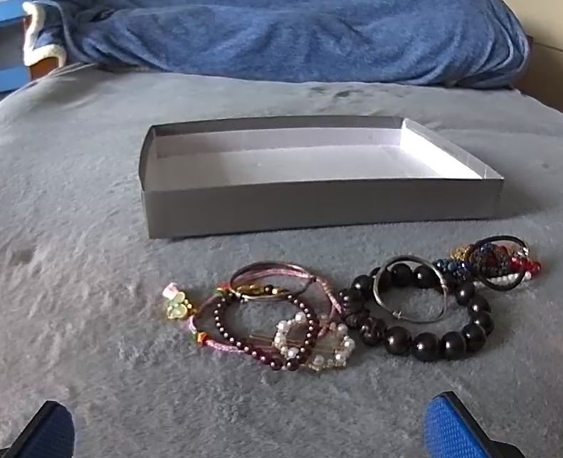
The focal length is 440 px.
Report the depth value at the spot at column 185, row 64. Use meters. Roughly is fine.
1.04 m

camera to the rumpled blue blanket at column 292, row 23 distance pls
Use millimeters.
1053 mm

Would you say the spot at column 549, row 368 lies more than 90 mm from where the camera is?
yes

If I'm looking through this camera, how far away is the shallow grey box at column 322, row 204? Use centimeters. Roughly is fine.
31 cm

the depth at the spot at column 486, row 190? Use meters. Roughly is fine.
0.34 m

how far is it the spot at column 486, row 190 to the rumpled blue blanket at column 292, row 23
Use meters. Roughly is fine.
0.88 m

